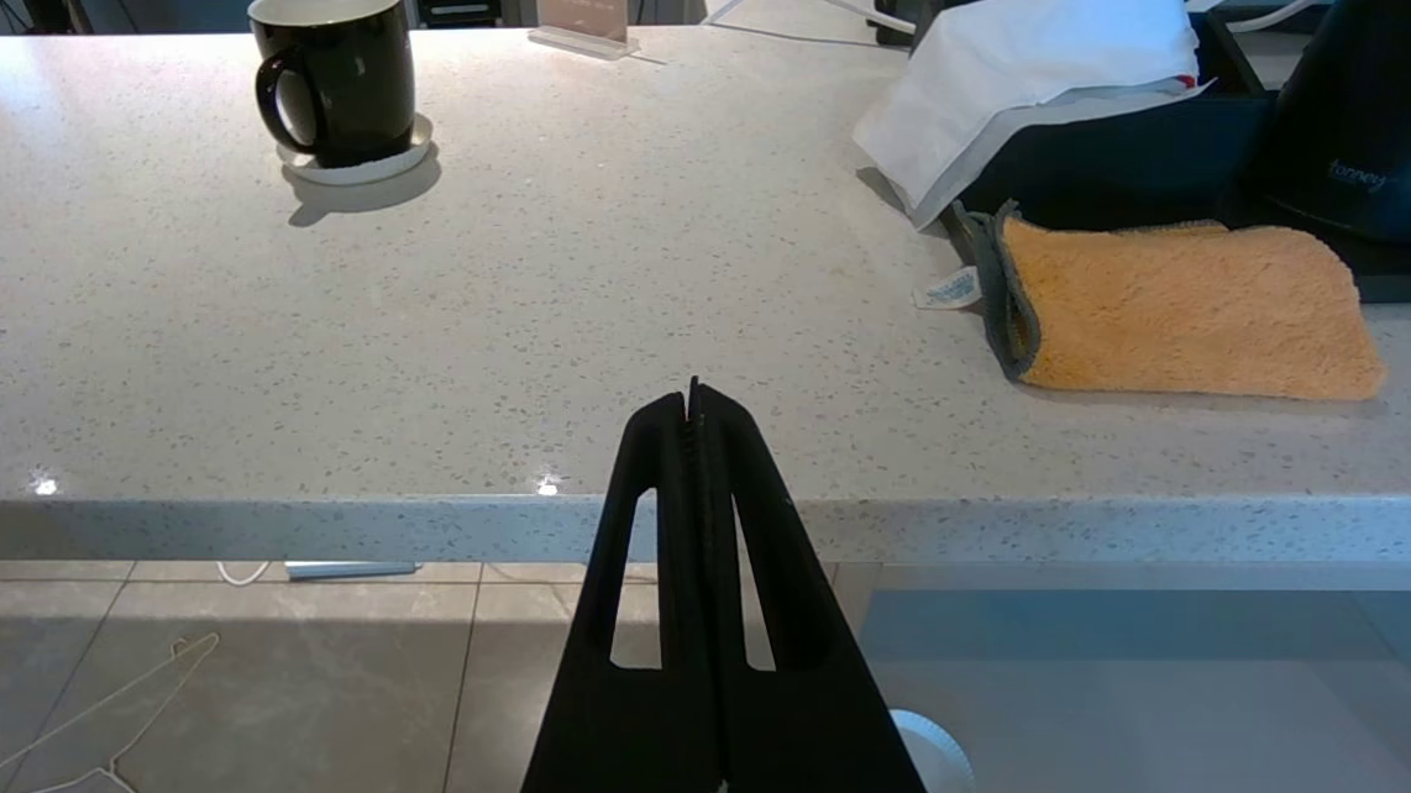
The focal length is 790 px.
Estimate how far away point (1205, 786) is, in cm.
58.4
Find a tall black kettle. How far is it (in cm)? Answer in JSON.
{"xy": [1348, 122], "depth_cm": 39.8}
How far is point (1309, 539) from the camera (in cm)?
29.2
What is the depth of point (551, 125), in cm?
51.5
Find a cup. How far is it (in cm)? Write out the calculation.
Location: (336, 80)
Edge pixels: (256, 85), (413, 79)
Apparent span = sqrt((413 - 256)^2 + (85 - 79)^2) = 157 px
Real span: about 8.8 cm
Depth = focal length * real span / apparent span = 790 * 8.8 / 157 = 44.3 cm
